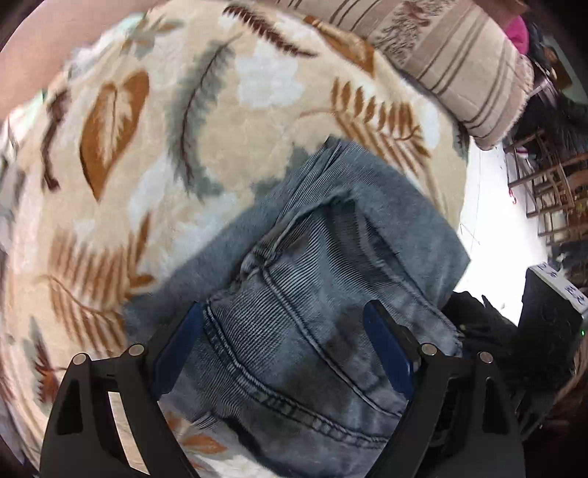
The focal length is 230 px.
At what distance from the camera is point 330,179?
0.545 feet

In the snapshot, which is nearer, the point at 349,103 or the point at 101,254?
the point at 101,254

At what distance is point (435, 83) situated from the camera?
0.221 m

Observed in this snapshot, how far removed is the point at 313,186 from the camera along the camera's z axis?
0.165m

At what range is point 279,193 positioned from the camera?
6.67 inches

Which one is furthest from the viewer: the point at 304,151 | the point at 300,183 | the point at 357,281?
the point at 304,151

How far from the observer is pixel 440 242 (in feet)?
0.557

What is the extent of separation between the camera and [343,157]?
173 millimetres

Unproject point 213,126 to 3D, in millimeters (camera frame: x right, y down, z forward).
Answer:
(-67, -110, 191)

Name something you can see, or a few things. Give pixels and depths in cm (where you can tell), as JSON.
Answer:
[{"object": "striped folded quilt", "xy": [452, 62]}, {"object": "plush leaf-patterned blanket", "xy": [154, 146], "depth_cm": 17.7}]

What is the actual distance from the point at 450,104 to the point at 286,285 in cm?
36.7

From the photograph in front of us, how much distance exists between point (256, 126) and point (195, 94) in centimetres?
8.4

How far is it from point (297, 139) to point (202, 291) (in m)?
0.160

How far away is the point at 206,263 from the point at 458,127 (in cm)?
40.9

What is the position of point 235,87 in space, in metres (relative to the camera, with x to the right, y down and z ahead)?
(-0.053, -0.167, 0.203)

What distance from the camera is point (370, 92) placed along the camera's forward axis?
226 mm

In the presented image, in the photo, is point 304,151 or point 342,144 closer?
point 342,144

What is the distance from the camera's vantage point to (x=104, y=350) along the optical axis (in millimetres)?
140
